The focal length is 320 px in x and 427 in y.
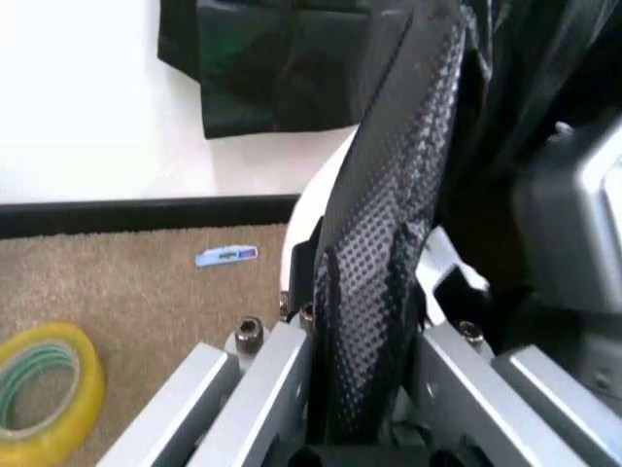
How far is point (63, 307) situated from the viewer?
0.451 metres

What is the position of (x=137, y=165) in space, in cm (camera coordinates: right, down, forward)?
(-26.8, -8.1, 48.2)

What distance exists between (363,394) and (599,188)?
0.093 metres

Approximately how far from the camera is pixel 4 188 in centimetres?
44.6

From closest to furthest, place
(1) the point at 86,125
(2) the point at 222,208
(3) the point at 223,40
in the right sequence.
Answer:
1. (3) the point at 223,40
2. (1) the point at 86,125
3. (2) the point at 222,208

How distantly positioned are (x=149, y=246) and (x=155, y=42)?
258 millimetres

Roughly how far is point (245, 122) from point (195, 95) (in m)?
0.109

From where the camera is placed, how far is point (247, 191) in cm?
57.5

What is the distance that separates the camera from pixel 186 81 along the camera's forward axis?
42.9cm

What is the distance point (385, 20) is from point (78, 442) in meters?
0.542

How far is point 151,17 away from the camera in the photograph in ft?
1.232

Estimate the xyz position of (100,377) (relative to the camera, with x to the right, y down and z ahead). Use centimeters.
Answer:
(-26.8, 13.6, 39.5)

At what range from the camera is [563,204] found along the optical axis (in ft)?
0.362

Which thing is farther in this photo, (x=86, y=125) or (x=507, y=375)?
(x=86, y=125)

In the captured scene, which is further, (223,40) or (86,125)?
(86,125)

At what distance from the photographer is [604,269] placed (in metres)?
0.106

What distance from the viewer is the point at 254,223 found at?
608 millimetres

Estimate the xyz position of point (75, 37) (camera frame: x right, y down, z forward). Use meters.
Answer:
(-0.278, -0.175, 0.365)

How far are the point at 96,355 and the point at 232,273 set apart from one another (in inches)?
8.45

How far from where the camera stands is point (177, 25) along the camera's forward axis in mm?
357

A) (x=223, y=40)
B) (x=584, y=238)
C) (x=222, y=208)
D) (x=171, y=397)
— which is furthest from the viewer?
(x=222, y=208)

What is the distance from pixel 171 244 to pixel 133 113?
180 mm

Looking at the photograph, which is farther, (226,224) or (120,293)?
(226,224)
